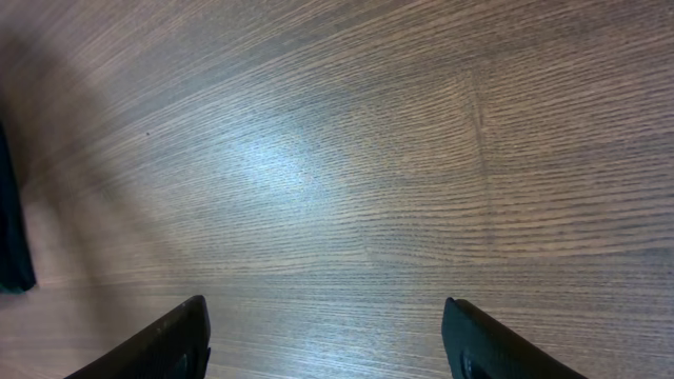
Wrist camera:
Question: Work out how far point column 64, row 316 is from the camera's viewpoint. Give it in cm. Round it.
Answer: about 44 centimetres

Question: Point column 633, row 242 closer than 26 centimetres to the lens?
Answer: yes

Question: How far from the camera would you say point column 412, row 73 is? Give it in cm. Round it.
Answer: about 19 centimetres

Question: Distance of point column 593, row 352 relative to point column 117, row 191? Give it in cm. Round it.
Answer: about 40 centimetres

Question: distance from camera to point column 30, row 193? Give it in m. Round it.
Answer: about 0.44 metres

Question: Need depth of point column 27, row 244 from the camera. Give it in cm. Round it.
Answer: about 46 centimetres

